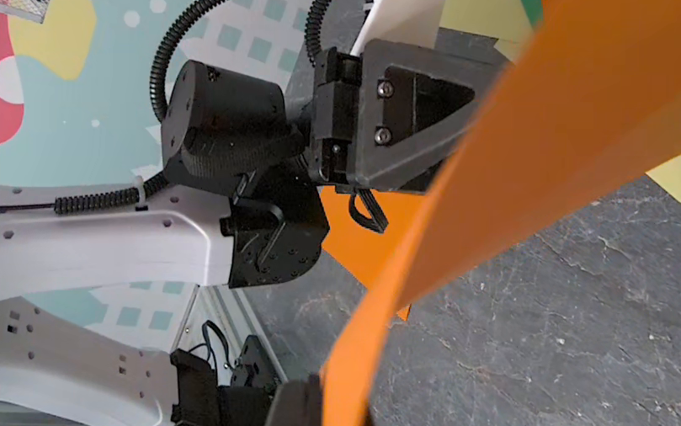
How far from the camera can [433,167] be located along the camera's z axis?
28.9cm

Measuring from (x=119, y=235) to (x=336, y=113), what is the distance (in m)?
0.170

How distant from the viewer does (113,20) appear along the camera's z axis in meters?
0.686

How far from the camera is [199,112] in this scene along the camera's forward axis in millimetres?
311

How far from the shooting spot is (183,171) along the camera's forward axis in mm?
348

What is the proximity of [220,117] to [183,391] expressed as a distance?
0.328 meters

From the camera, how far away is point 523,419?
1.333ft

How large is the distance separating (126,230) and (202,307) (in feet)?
1.745

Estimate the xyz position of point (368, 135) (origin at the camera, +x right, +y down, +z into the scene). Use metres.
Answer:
(0.013, -0.036, 0.266)

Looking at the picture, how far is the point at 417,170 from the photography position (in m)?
0.264

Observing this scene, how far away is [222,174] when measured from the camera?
0.349 metres

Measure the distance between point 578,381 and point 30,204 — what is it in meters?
0.355

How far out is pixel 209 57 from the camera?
76.3 centimetres

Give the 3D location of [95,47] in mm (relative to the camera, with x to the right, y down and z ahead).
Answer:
(-317, -201, 691)

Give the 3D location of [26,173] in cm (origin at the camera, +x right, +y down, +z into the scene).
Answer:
(-41.1, -5.1, 71.9)

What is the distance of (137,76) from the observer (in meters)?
0.729
